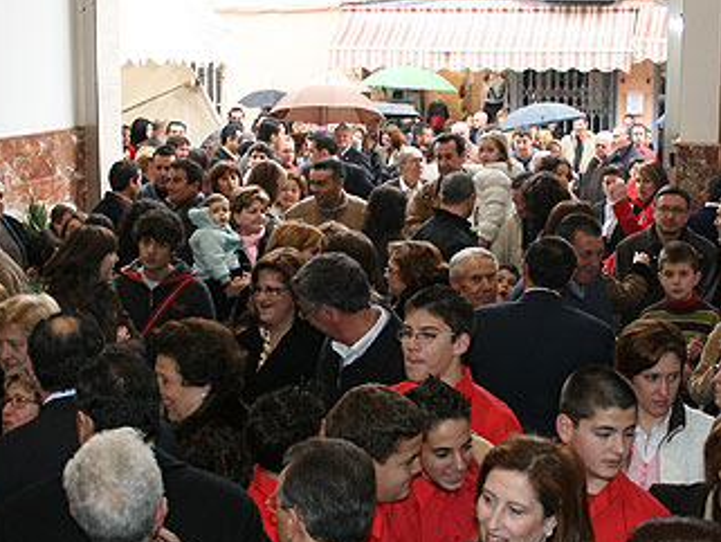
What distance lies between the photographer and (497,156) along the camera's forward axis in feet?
43.4

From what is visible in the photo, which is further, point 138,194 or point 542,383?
point 138,194

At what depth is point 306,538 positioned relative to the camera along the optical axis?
3.77 metres

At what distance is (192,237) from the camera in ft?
30.6

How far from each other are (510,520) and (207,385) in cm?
186

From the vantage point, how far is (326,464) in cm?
383

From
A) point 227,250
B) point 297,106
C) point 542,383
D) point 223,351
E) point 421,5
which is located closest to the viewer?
point 223,351

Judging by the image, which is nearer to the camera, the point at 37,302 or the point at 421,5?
the point at 37,302

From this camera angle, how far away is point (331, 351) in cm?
647

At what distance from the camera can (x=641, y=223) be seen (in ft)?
38.0

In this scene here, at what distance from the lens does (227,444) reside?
4.98 meters

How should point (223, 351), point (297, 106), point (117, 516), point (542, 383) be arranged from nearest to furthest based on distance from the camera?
point (117, 516) < point (223, 351) < point (542, 383) < point (297, 106)

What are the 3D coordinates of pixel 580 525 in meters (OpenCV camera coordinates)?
(0.55, 0.64, 3.85)

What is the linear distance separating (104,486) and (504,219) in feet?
25.6

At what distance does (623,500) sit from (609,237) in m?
7.23

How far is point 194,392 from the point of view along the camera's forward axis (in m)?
5.43

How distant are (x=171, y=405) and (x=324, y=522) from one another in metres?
1.85

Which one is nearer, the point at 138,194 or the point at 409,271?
the point at 409,271

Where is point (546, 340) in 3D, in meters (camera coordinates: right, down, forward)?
(0.79, 0.30, 6.56)

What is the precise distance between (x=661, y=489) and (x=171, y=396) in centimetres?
173

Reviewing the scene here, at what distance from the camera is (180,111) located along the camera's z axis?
77.6 feet

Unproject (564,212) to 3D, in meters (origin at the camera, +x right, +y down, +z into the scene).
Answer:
(1.18, -0.34, 8.93)

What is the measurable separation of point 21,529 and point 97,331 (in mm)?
1262
